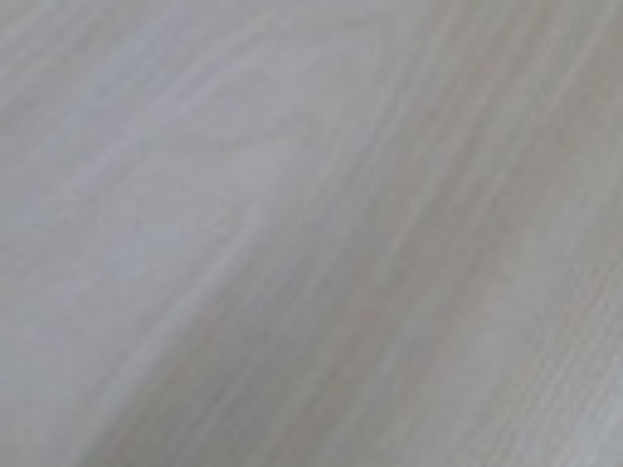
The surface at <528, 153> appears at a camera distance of 260 mm.
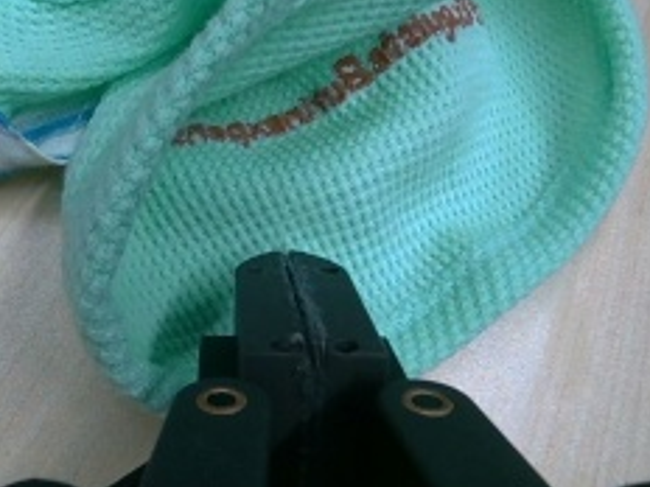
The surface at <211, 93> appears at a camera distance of 96 mm.
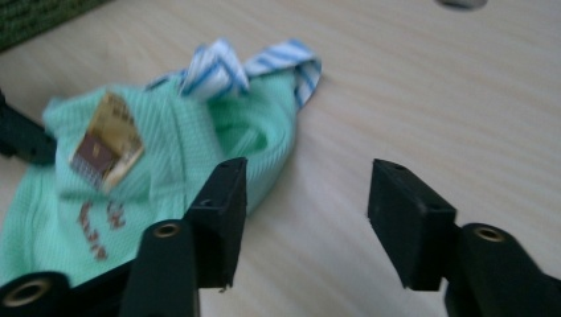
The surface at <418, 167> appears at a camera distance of 182 mm.
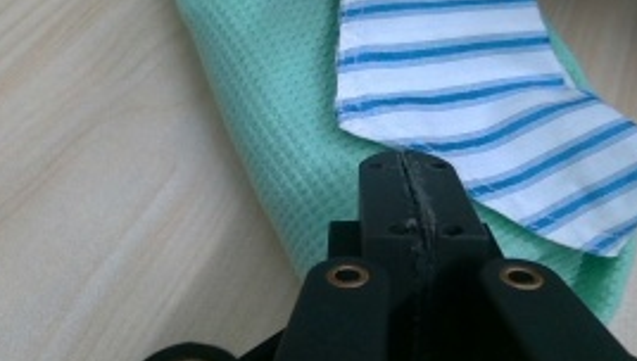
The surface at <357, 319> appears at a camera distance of 62 mm.
